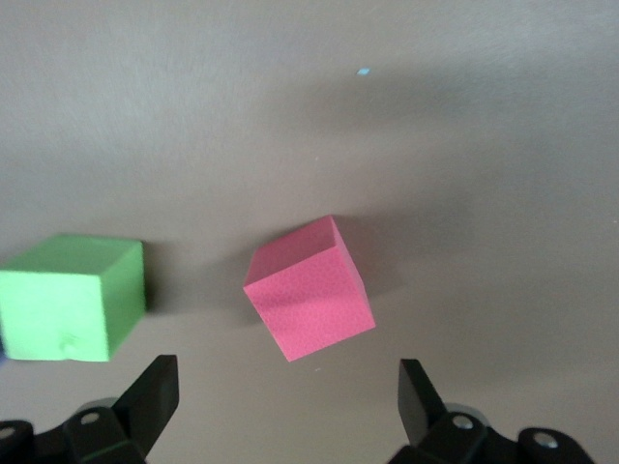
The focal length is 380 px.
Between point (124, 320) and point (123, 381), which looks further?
point (123, 381)

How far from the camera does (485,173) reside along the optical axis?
0.258 meters

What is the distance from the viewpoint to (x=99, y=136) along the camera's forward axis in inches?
9.45

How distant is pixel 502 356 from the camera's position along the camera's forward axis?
313 millimetres

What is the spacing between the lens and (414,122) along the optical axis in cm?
24.4

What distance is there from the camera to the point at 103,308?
220mm

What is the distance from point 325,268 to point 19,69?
220 mm

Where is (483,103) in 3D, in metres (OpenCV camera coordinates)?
(0.111, -0.086, 0.242)

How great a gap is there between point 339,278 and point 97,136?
0.180 metres

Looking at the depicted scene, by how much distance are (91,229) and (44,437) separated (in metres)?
0.188

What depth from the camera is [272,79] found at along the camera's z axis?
23.2cm

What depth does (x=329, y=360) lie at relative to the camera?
30.8 centimetres

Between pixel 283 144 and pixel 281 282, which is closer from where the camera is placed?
pixel 281 282

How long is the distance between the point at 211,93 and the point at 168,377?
17.0cm

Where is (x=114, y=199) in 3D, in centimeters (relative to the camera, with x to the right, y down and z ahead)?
(-13.5, -2.5, 25.5)

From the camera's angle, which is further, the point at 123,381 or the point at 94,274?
the point at 123,381

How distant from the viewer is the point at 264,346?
0.301m

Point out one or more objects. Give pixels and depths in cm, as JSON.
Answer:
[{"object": "red block", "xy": [310, 290], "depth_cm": 21.9}, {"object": "green block", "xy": [70, 299], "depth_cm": 21.5}]
